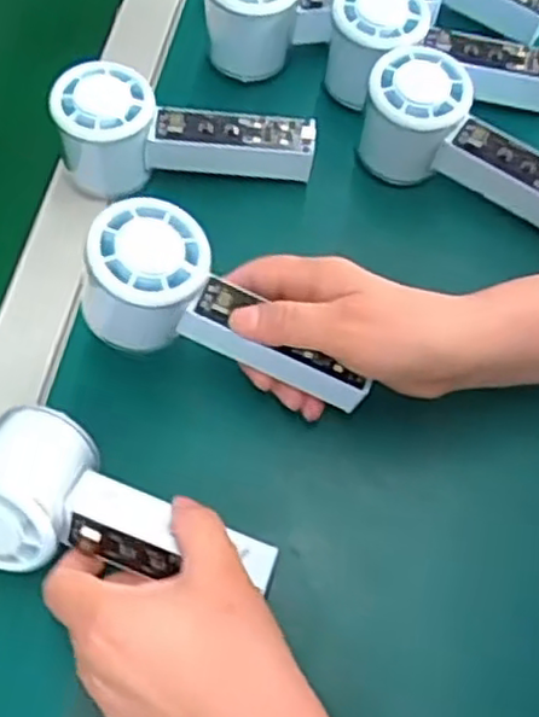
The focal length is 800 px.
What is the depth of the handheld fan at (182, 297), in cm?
40.7
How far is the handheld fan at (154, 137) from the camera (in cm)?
49.2
